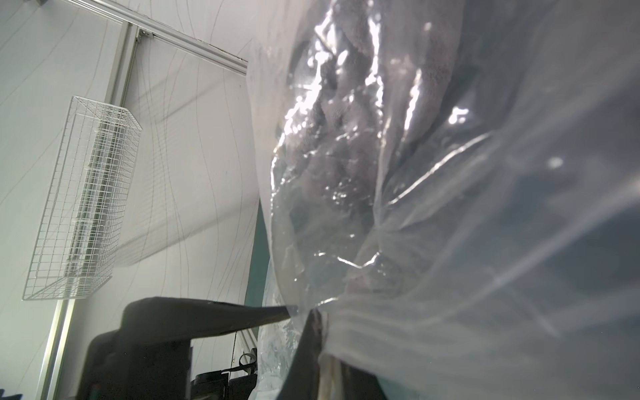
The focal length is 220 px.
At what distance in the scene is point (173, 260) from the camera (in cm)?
64.2

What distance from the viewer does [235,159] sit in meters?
0.727

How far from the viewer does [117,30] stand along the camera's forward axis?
1.930ft

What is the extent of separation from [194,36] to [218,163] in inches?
13.94

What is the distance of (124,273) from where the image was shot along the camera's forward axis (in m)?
0.591

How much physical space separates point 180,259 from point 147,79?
48.0cm

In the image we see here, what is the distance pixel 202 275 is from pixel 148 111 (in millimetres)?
461

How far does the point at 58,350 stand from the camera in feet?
1.702

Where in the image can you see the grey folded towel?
[346,138]

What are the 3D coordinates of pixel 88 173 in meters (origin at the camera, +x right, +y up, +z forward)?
(-0.565, 0.057, 0.542)

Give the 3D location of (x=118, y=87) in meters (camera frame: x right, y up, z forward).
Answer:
(-0.531, 0.271, 0.584)

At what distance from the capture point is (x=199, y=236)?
67.4 centimetres

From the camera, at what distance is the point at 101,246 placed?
558 millimetres

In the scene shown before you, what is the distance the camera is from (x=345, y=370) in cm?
6.4

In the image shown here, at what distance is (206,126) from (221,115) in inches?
2.30
